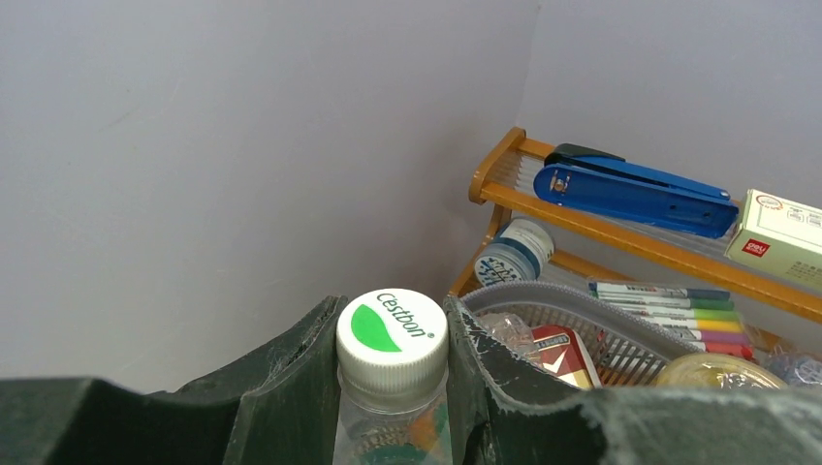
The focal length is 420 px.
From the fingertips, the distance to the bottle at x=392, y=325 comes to 3.4cm.
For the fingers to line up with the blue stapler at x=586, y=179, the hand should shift 15.2cm to the right.
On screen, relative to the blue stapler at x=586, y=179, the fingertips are lower.
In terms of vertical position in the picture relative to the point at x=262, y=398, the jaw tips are further up.
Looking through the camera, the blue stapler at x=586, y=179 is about 35.4cm away.
